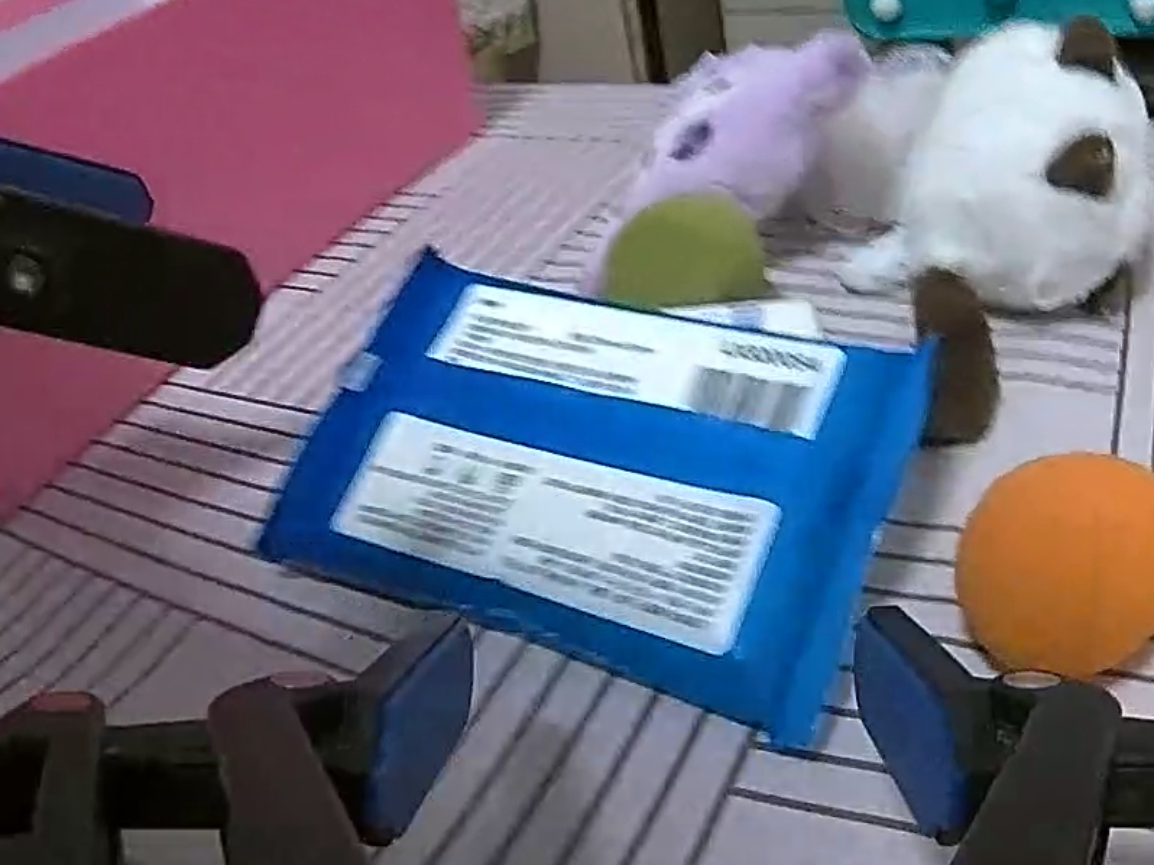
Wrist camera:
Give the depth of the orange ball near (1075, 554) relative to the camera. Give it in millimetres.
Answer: about 169 mm
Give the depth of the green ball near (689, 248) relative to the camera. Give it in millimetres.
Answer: about 274 mm
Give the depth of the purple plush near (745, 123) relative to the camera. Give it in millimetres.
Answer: about 304 mm
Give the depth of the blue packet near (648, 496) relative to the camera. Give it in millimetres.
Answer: about 201 mm
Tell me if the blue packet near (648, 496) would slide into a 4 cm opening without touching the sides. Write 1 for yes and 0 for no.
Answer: 0
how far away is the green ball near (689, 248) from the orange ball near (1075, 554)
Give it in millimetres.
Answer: about 138 mm
